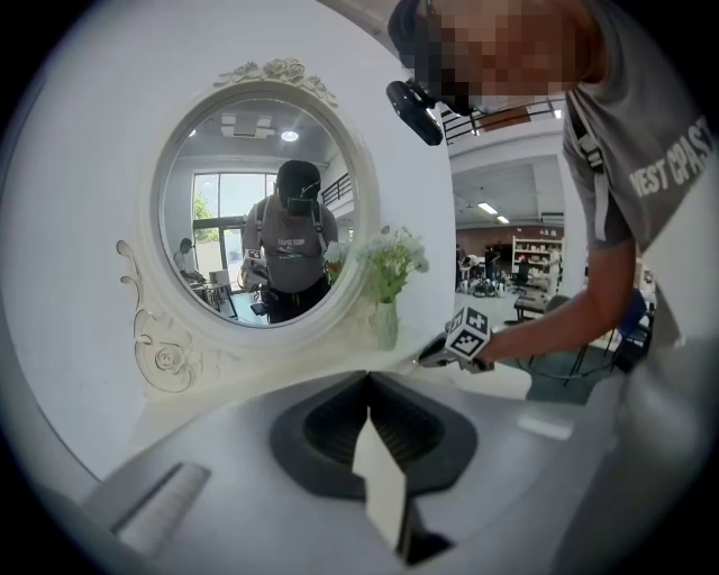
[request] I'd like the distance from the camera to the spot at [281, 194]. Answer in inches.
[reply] It's 13.1 in away.
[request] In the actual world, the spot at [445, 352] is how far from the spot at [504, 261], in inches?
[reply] Just about 245.8 in.
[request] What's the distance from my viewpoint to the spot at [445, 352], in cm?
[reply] The spot at [445, 352] sits about 35.1 cm away.
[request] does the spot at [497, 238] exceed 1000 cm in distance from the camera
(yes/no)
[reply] No
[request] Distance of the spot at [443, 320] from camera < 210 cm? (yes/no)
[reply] Yes
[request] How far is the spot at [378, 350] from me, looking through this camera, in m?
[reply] Estimated at 0.418 m.
